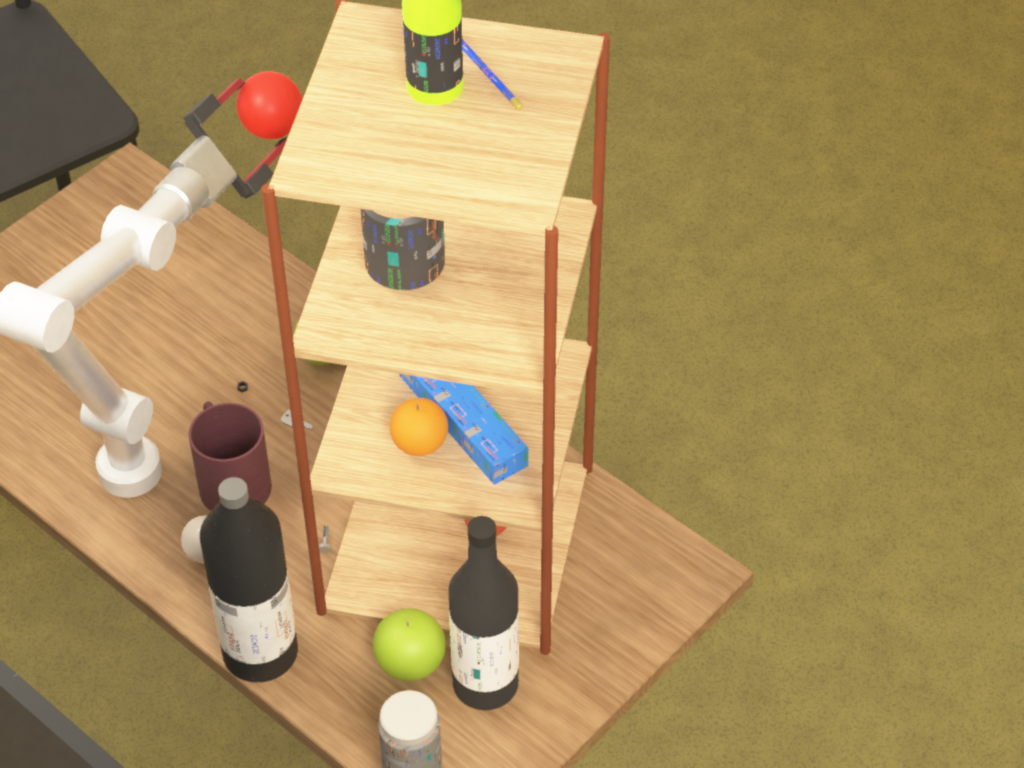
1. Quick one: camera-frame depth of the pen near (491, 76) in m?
Somewhere near 2.11 m.
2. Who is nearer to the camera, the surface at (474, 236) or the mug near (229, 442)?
The surface at (474, 236), by the look of it.
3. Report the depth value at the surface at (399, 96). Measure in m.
The depth is 2.10 m.
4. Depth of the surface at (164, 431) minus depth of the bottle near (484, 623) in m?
About 0.40 m further away.
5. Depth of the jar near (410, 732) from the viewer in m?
It's roughly 2.29 m from the lens.
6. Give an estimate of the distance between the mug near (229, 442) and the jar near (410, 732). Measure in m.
Around 0.54 m, point to point.
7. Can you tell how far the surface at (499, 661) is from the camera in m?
It's about 2.40 m away.
